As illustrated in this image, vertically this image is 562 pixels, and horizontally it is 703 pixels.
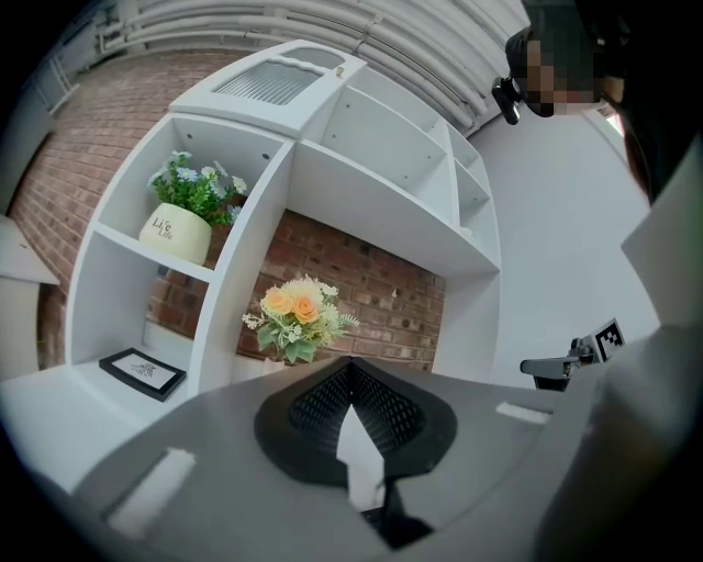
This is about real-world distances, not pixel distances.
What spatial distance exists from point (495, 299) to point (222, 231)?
0.889m

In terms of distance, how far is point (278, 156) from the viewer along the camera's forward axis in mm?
208

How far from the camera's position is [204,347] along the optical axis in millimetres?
147

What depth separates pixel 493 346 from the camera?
40.4 centimetres

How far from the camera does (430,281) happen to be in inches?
29.39

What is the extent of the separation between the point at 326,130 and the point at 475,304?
792 mm

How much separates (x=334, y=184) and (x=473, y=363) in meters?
0.667

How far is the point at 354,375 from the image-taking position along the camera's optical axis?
0.097 metres

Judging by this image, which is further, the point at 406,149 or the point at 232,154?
the point at 406,149

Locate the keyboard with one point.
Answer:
[390, 527]

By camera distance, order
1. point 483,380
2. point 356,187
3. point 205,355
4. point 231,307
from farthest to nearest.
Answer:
point 483,380 → point 356,187 → point 231,307 → point 205,355

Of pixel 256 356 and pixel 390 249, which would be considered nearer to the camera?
pixel 256 356

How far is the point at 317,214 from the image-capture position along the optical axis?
1.453ft

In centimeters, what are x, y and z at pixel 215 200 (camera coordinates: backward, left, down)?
(-21.6, 22.9, -13.4)

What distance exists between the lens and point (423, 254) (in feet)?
1.693

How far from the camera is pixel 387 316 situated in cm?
62.2

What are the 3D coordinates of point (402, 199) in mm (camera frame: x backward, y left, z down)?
(-313, -104, -166)

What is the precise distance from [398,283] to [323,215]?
1.307ft
